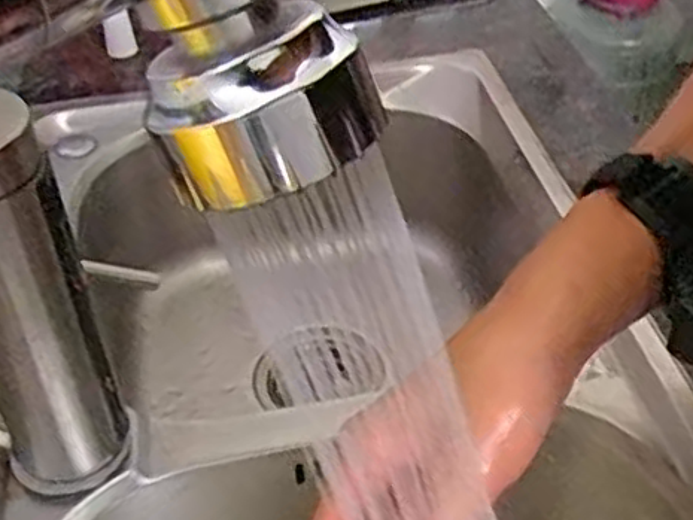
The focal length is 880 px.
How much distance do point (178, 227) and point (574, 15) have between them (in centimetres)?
138.6

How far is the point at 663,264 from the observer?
378 millimetres

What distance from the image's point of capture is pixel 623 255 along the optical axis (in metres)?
0.371

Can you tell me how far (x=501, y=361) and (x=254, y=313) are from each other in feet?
1.530

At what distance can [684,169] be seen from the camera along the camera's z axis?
382 millimetres

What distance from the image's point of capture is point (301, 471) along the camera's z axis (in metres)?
0.509

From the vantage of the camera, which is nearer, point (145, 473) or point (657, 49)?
point (145, 473)

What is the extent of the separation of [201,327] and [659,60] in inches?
57.58

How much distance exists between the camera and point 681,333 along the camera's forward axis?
1.247 ft

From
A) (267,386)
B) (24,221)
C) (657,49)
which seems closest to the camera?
(24,221)

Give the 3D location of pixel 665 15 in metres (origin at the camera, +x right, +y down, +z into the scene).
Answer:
(0.699, -0.535, 1.895)

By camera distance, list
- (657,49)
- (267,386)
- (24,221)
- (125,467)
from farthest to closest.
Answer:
(657,49)
(267,386)
(125,467)
(24,221)

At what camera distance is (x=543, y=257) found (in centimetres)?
37.4

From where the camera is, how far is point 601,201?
0.383m

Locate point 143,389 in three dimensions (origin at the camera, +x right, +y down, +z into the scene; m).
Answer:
(-0.164, 0.105, 0.715)

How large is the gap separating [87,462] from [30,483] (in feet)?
0.126

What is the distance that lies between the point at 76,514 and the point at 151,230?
41.8cm

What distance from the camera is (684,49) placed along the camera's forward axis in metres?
1.888

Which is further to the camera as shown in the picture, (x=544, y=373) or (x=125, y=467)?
(x=125, y=467)

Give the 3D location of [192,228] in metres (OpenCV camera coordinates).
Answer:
(-0.145, -0.030, 0.835)

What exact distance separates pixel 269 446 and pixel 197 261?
356 millimetres

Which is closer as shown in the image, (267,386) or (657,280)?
(657,280)

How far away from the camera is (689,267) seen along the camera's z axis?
37.9 centimetres
